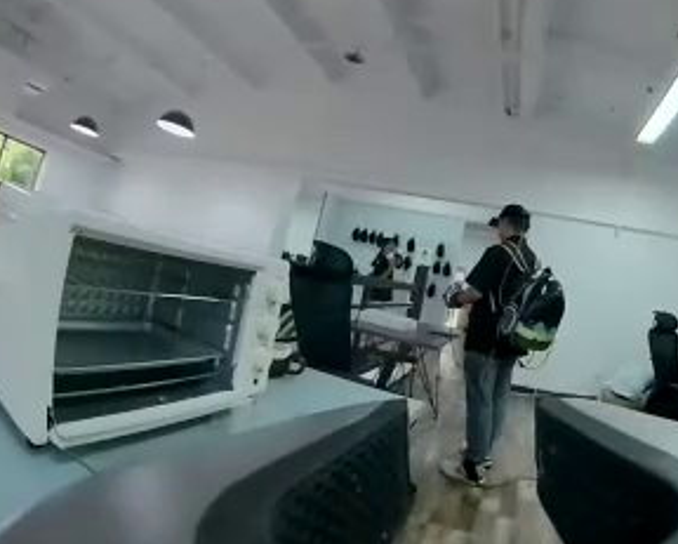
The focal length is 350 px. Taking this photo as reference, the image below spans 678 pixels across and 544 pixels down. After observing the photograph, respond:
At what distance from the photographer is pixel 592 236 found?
3422mm

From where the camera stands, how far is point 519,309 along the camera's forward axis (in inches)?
66.19

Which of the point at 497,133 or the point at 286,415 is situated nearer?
the point at 286,415

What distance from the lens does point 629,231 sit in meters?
3.197

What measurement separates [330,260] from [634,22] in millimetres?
3069

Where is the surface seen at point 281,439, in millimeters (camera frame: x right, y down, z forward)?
(-14, 37, 82)

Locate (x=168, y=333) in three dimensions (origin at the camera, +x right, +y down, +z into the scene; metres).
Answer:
(-0.342, 0.122, 0.741)

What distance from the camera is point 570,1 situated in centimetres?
196.8

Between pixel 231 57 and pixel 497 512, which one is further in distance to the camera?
pixel 231 57

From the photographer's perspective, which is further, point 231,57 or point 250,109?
point 250,109

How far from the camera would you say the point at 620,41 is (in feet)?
6.764

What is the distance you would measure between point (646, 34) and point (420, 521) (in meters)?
3.852

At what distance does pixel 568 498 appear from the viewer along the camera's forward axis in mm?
70

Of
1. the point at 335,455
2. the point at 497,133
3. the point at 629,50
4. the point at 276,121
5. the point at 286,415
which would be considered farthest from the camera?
the point at 276,121

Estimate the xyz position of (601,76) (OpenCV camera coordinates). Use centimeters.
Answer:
(254.3, -203.4, 260.7)

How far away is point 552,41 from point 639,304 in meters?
3.133

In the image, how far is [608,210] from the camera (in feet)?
10.955

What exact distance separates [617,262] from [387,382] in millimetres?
3267

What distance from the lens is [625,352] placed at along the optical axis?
10.262 feet

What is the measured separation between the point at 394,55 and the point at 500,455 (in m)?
4.267

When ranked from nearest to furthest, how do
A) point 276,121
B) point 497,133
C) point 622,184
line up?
point 622,184 < point 497,133 < point 276,121

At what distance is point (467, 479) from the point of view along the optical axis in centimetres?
180.0

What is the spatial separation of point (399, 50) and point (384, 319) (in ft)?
10.475
